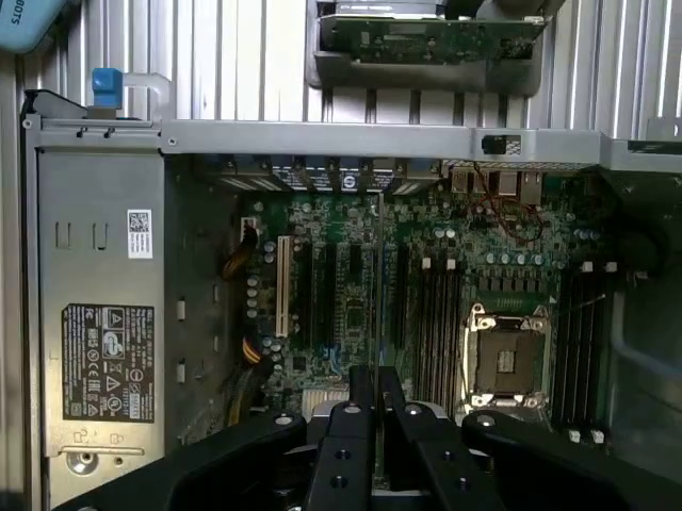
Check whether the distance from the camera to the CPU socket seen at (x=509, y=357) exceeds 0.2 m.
yes
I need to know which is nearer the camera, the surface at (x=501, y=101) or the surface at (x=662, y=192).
surface at (x=662, y=192)
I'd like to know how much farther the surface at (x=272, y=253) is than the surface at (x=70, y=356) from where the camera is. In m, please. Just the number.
0.140
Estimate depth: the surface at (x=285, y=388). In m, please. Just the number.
0.375
